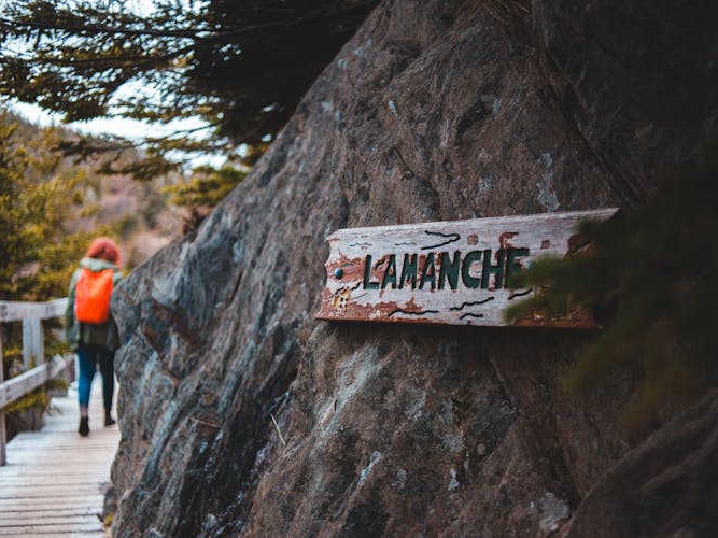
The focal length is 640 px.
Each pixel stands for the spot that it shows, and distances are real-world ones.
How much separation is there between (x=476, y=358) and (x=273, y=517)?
1197 mm

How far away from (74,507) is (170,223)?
6618mm

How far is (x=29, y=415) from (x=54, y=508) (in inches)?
107

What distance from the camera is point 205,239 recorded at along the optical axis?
15.4 ft

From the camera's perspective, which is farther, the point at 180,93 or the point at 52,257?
the point at 52,257

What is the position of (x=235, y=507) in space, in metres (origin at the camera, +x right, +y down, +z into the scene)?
(-0.66, 1.27, 3.42)

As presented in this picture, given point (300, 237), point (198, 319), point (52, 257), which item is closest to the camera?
point (300, 237)

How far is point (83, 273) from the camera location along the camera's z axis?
6724 mm

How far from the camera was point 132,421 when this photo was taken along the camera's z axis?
4.83 m

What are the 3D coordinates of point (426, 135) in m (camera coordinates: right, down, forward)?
(0.33, -0.65, 3.13)

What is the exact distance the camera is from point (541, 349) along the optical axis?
2.37 m

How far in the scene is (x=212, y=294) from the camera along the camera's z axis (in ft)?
14.8

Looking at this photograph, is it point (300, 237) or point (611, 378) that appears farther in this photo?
point (300, 237)

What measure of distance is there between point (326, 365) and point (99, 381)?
8642mm

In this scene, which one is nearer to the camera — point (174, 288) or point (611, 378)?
point (611, 378)

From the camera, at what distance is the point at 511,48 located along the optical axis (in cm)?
288

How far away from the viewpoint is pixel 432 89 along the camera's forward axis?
10.5 ft

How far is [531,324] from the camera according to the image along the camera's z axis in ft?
7.41

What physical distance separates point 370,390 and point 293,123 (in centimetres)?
243

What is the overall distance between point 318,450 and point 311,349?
22.5 inches

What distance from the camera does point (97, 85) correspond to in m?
4.58

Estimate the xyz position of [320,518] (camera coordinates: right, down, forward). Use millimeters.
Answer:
(-162, 1040, 2684)

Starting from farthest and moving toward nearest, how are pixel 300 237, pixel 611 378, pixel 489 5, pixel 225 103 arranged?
pixel 225 103 > pixel 300 237 > pixel 489 5 > pixel 611 378
